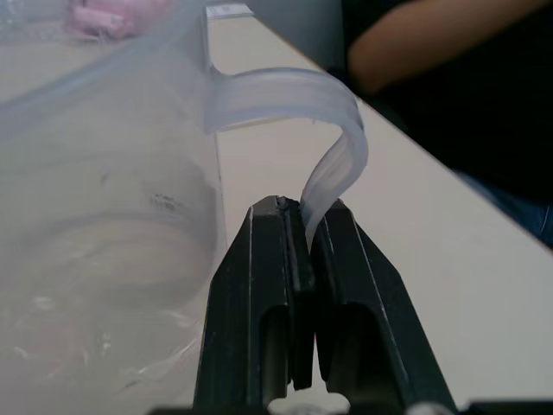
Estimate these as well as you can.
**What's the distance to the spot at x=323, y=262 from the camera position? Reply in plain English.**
Along the camera's viewing axis, the spot at x=323, y=262 is 6.3 centimetres out.

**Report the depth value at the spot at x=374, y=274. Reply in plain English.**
The estimated depth of the spot at x=374, y=274 from the camera is 6.2 centimetres.

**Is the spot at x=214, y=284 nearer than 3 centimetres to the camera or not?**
No

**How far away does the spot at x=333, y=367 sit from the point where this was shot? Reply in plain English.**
The range from the camera to the spot at x=333, y=367 is 6.6 centimetres.

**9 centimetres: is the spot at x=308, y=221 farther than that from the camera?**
No

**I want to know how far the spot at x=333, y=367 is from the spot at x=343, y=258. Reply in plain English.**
distance from the spot at x=333, y=367 to the spot at x=343, y=258 is roughly 2.2 centimetres

